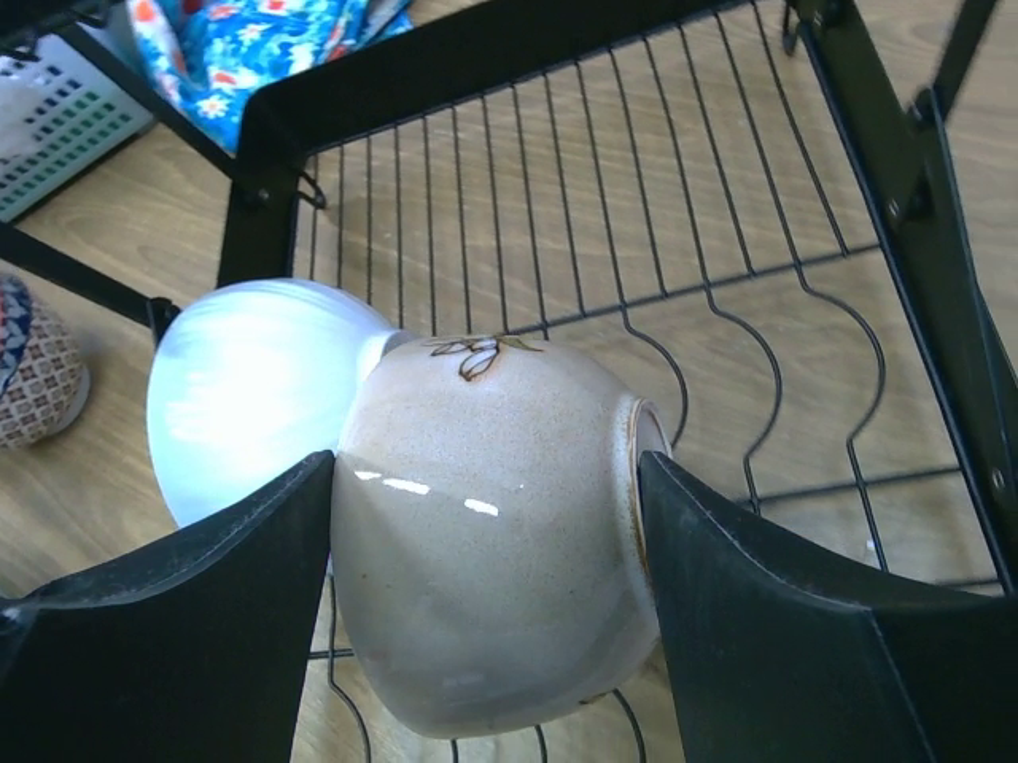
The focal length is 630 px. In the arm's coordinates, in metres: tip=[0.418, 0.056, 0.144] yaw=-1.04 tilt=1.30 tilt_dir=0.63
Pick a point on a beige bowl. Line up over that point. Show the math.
Beige bowl: at (497, 603)
Spot straight below the gripper: (487, 467)
Error right in the picture ≈ 0.006 m
Error up in the picture ≈ -0.031 m
Picture right, in the arm's axes = (cos(yaw), sin(yaw)) = (cos(-1.04), sin(-1.04)) = (0.506, -0.862)
Picture up, in the arm's axes = (-sin(yaw), cos(yaw)) = (0.862, 0.506)
Move = error right × picture right + error up × picture up = 0.006 × (0.506, -0.862) + (-0.031) × (0.862, 0.506) = (-0.024, -0.021) m
Goal = tip + move = (0.418, 0.056) + (-0.024, -0.021) = (0.394, 0.035) m
Distance to move = √((-0.024)² + (-0.021)²) = 0.032 m
Already lined up (within 0.02 m)? 0.032 ≥ 0.02, so no
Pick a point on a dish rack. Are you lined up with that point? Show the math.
Dish rack: at (616, 186)
Spot straight below the gripper: (487, 467)
Error right in the picture ≈ 0.021 m
Error up in the picture ≈ 0.177 m
Picture right, in the arm's axes = (cos(yaw), sin(yaw)) = (cos(-1.04), sin(-1.04)) = (0.506, -0.862)
Picture up, in the arm's axes = (-sin(yaw), cos(yaw)) = (0.862, 0.506)
Move = error right × picture right + error up × picture up = 0.021 × (0.506, -0.862) + 0.177 × (0.862, 0.506) = (0.163, 0.071) m
Goal = tip + move = (0.418, 0.056) + (0.163, 0.071) = (0.581, 0.127) m
Distance to move = √(0.163² + 0.071²) = 0.178 m
Lined up (within 0.02 m)? 0.178 ≥ 0.02, so no
